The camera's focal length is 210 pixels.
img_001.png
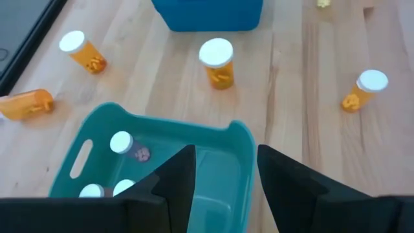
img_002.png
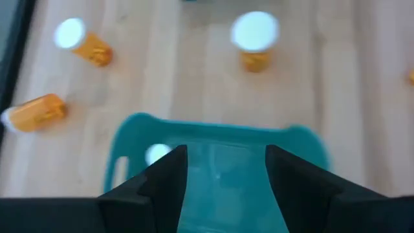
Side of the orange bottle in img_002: left.
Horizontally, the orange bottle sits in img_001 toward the left.
